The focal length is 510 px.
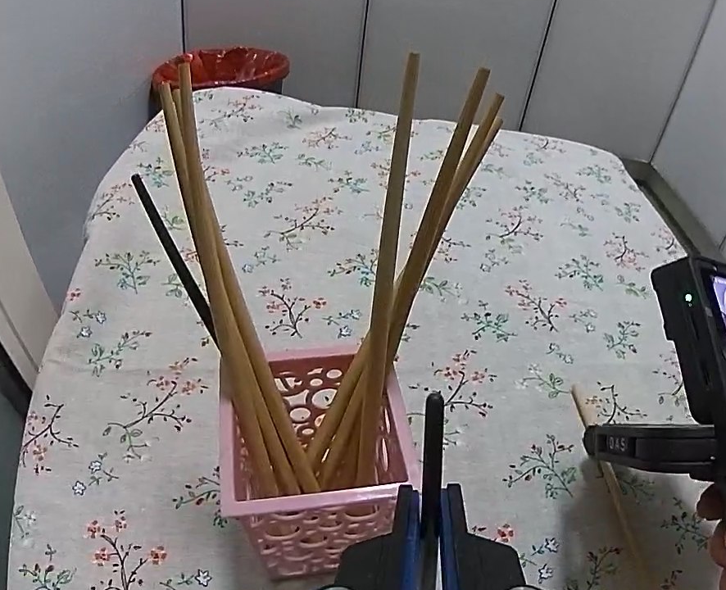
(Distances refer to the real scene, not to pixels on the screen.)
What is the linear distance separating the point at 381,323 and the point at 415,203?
1.014ft

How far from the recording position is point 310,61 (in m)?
1.038

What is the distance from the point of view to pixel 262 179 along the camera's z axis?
50.6 cm

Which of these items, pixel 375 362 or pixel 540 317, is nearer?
pixel 375 362

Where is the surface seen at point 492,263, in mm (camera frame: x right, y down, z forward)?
(113, -29, 435)

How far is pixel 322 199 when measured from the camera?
48.4 cm

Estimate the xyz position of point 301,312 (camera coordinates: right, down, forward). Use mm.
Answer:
(-46, 13, 378)

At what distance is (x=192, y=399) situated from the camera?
31.7 cm

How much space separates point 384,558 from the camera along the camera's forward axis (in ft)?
0.270

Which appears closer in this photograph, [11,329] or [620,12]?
[11,329]

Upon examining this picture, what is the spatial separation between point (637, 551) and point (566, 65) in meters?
1.105

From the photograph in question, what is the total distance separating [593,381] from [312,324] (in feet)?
0.703

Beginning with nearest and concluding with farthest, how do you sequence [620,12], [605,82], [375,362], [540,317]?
[375,362] < [540,317] < [620,12] < [605,82]

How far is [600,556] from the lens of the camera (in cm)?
24.4

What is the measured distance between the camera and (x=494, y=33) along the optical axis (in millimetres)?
994

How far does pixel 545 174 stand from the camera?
22.10 inches

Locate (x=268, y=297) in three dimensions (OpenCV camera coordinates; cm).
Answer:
(-7.3, 0.0, 38.7)

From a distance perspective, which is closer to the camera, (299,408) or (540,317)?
(299,408)

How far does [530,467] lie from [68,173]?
2.168 ft

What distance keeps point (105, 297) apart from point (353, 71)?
87.7 cm

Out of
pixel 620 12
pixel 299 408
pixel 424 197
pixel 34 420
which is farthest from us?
pixel 620 12

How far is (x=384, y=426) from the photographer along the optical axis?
21.3cm

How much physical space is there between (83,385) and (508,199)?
0.432 m
